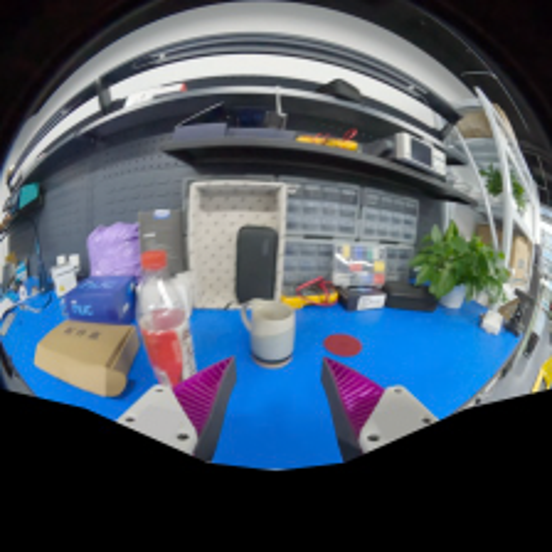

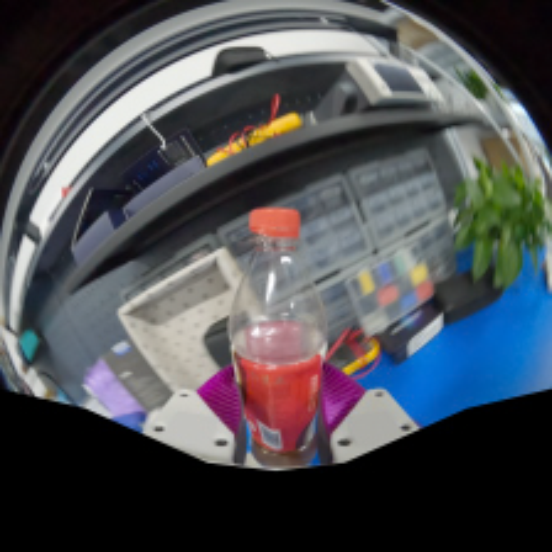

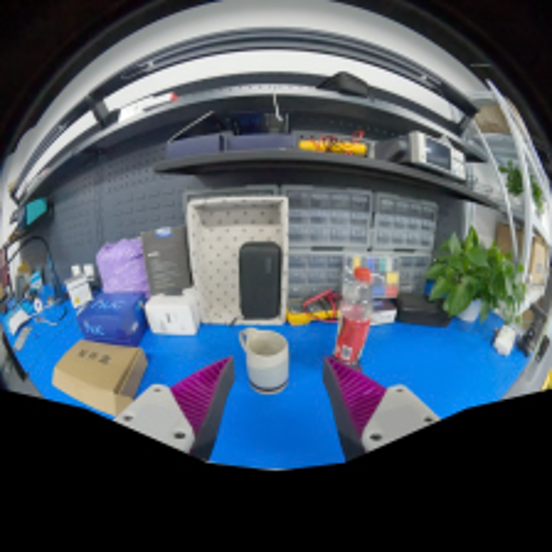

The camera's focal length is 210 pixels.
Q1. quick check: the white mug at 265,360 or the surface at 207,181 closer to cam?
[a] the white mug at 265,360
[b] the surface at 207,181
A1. [a]

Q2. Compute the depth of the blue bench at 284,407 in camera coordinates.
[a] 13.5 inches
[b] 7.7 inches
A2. [a]

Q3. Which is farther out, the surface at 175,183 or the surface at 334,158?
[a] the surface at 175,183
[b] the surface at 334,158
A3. [a]

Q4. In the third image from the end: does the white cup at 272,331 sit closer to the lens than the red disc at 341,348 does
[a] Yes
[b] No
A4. [a]

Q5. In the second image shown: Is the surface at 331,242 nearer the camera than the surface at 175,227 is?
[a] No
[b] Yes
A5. [b]

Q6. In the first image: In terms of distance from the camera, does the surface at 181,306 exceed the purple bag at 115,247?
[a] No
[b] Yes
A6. [a]

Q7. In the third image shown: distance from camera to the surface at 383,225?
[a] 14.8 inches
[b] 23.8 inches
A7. [b]

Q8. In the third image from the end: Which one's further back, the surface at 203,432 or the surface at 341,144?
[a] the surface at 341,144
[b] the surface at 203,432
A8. [a]

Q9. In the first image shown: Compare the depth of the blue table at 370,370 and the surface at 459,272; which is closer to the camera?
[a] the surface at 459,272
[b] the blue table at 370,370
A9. [b]

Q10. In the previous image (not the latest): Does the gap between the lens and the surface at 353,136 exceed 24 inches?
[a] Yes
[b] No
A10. [b]

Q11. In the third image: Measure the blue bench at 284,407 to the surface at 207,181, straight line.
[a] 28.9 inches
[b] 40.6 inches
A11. [a]

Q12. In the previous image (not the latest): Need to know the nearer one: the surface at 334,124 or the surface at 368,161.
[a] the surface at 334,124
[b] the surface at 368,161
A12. [a]

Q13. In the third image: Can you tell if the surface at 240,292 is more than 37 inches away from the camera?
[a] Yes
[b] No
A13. [b]

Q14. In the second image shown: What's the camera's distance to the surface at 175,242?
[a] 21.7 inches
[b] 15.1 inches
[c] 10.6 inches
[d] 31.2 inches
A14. [a]

